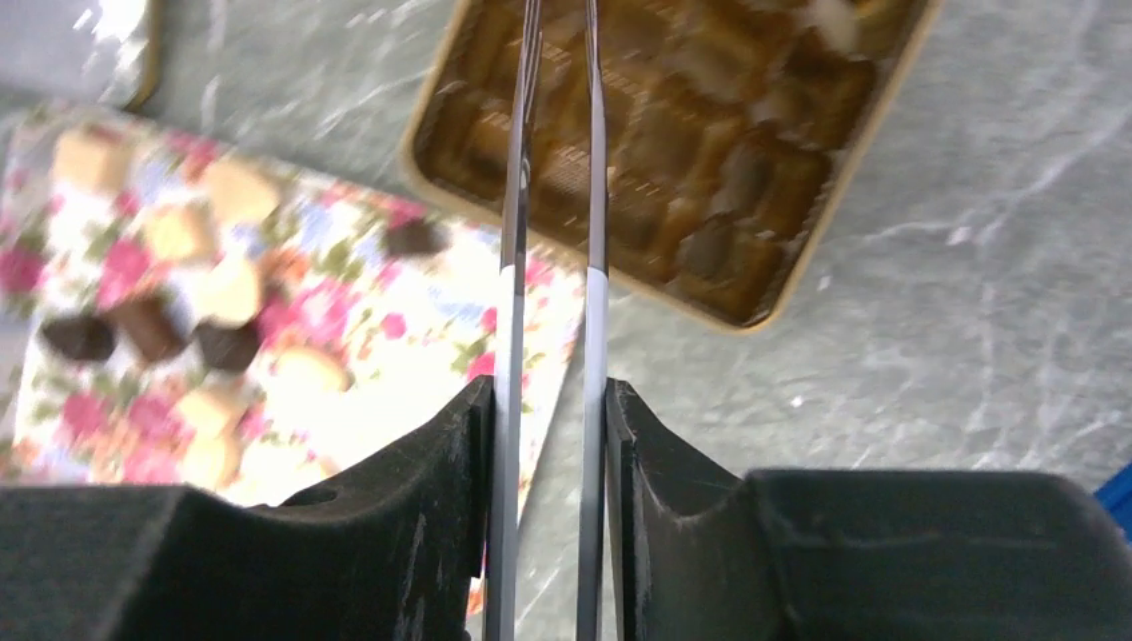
**Question:** Measure the width of the chocolate at (x=76, y=334) from the image.
**Answer:** 2.5 cm

**Question:** What is the true length of the chocolate at (x=76, y=334), not its size in pixels?
**Answer:** 3.7 cm

